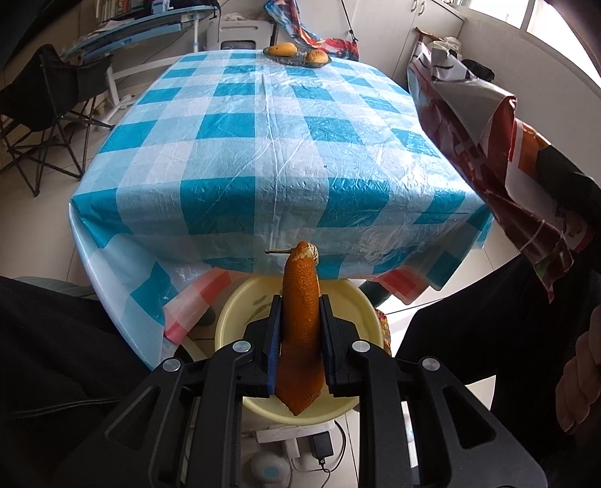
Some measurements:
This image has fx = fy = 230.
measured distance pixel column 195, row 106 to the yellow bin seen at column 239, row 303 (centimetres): 25
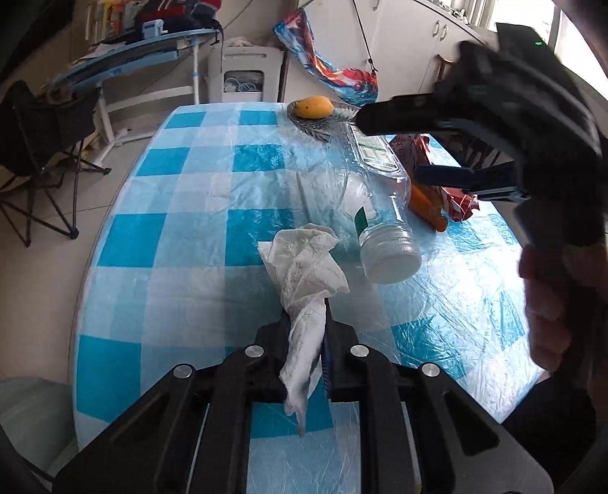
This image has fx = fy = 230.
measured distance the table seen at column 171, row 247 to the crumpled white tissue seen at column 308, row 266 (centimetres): 11
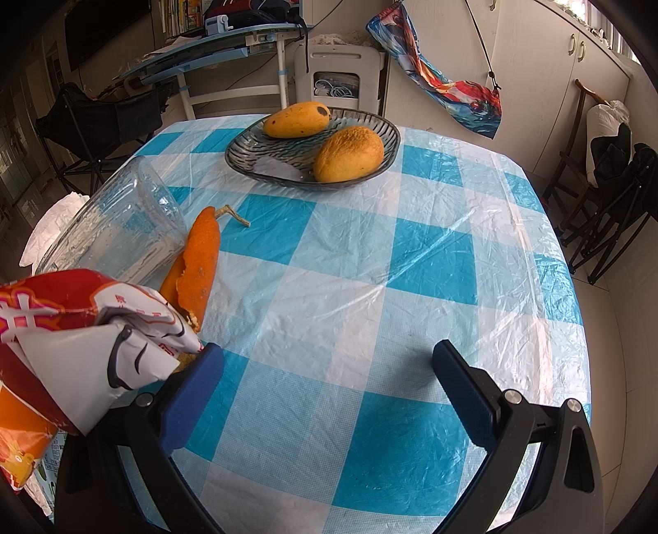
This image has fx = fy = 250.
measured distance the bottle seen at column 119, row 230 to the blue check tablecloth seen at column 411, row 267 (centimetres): 15
